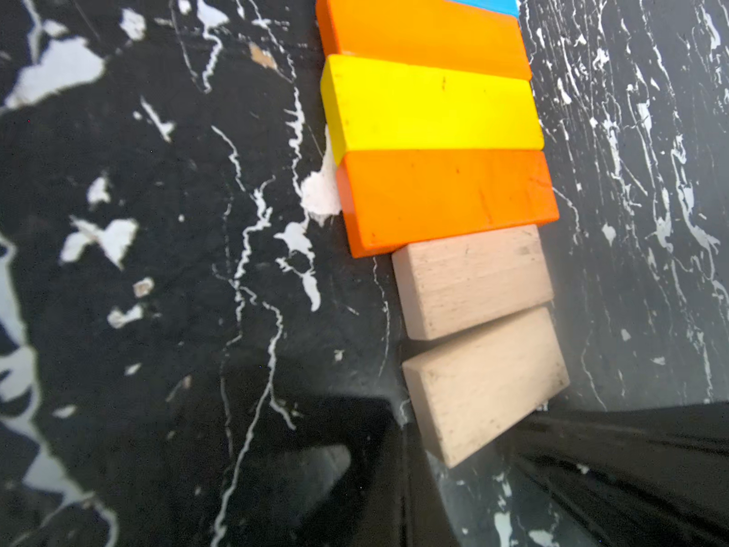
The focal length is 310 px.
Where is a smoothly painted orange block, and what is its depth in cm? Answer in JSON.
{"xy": [414, 196], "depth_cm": 9.7}
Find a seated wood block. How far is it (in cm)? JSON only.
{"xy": [392, 105], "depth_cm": 9.8}
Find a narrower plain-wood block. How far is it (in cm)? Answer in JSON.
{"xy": [481, 380], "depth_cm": 9.6}
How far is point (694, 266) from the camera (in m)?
0.201
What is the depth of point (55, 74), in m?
0.077
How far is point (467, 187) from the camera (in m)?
0.106
